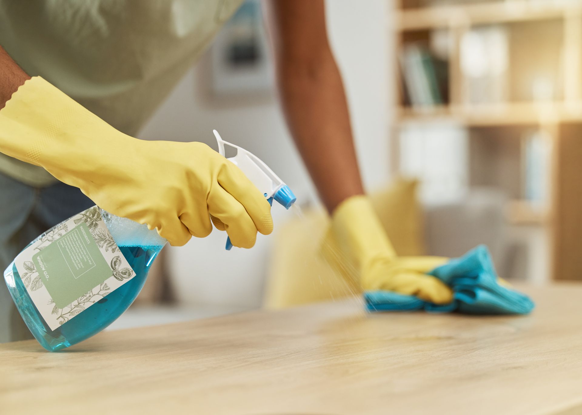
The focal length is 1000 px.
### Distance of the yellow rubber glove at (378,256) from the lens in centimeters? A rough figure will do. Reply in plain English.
The depth is 129cm.

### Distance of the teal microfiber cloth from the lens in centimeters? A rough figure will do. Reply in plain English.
The depth is 119cm.

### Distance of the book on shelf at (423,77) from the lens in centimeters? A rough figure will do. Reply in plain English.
The depth is 301cm.

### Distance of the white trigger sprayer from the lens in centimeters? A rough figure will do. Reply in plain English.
The depth is 97cm.

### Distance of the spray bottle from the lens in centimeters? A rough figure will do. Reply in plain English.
The depth is 94cm.

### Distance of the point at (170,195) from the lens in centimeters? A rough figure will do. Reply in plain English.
The depth is 93cm.

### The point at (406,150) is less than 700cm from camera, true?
yes

